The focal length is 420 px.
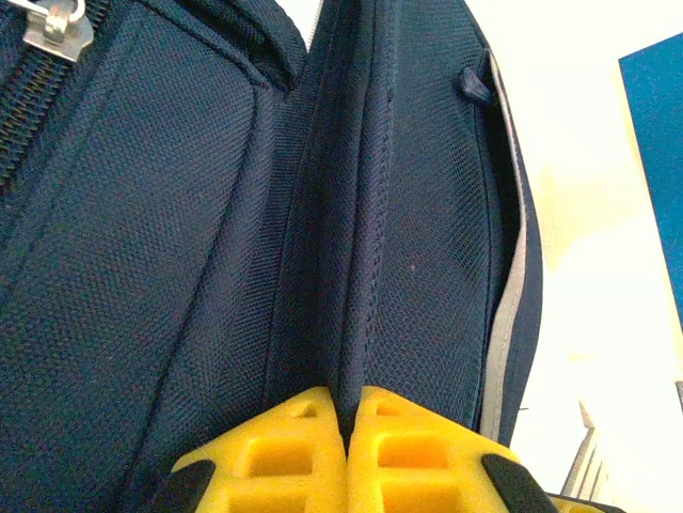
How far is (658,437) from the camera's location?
0.571 meters

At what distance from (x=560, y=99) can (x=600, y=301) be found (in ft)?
0.935

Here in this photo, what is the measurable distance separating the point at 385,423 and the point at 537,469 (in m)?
0.451

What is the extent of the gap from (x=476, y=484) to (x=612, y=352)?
64.9 centimetres

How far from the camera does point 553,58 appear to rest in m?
0.566

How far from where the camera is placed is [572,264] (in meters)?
0.596

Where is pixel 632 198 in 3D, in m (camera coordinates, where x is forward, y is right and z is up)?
(0.539, 0.376, 0.072)

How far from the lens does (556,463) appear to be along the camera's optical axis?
477 mm

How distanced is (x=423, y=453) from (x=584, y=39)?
641 mm

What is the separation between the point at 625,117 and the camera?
528 mm

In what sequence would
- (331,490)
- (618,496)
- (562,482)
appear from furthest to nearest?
(618,496), (562,482), (331,490)

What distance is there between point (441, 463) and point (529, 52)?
2.136 feet

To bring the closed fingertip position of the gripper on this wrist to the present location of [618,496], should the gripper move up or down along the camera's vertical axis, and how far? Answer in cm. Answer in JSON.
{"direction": "down", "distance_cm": 32.4}

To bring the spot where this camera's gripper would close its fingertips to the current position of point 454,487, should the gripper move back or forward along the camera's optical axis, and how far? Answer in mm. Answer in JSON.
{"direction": "back", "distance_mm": 35}

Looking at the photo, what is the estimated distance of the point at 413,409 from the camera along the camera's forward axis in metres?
0.080

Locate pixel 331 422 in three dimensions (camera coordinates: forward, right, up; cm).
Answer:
(7.4, -0.2, -3.0)

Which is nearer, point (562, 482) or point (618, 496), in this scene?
point (562, 482)

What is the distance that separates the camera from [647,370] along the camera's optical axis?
564mm

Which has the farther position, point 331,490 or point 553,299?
point 553,299

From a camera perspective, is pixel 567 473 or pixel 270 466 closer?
pixel 270 466

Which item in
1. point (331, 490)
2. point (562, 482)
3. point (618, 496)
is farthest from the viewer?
point (618, 496)

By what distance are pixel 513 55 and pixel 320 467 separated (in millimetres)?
666

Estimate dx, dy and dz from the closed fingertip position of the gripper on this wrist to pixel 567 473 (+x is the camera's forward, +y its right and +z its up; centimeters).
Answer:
(40.3, 26.7, -22.8)

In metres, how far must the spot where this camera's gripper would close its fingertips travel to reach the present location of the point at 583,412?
0.671

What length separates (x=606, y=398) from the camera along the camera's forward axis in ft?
1.969

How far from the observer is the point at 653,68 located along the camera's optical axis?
50.5 cm

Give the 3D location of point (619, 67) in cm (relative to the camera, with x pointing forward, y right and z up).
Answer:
(52.4, 35.0, 23.5)
